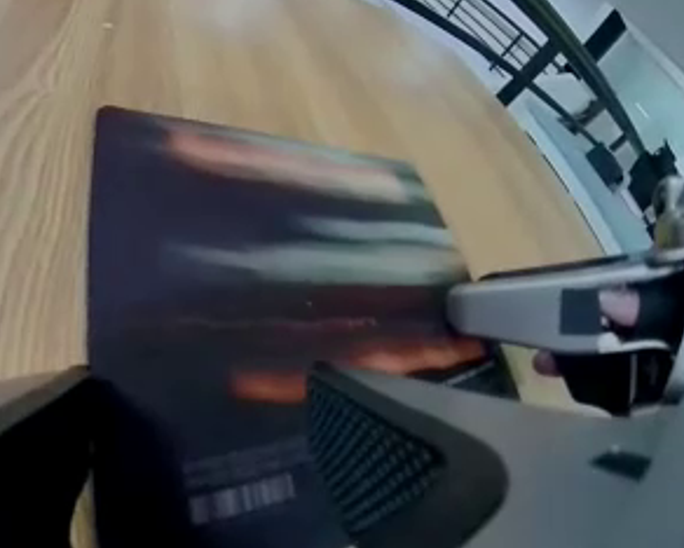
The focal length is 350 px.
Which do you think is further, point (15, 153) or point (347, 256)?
point (347, 256)

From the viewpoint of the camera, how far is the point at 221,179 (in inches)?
6.04

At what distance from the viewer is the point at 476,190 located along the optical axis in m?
0.348

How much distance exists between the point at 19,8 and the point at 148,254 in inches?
7.70

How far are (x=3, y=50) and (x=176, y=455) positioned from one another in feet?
0.688

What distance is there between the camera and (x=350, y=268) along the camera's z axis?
18.1 centimetres

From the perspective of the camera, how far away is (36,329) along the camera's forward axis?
0.083 meters

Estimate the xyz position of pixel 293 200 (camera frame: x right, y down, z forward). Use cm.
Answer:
(-2.3, -3.7, 17.8)

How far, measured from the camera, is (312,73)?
272mm

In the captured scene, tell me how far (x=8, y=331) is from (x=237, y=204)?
0.107 meters

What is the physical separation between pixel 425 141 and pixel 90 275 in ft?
1.026

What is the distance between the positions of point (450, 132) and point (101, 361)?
40.6cm

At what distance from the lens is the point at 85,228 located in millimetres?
104

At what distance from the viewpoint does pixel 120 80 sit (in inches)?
5.59

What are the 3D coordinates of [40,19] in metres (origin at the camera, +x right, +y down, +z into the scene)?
(-0.169, -0.151, 0.120)

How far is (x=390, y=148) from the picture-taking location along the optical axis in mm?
280

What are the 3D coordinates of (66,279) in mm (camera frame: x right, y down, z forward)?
(-89, 6, 94)

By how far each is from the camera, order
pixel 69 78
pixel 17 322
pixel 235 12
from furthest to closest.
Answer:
pixel 235 12, pixel 69 78, pixel 17 322

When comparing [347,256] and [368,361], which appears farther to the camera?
[347,256]

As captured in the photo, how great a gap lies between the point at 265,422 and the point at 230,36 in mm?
268

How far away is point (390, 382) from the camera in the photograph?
0.110 meters

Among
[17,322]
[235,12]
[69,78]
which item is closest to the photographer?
[17,322]
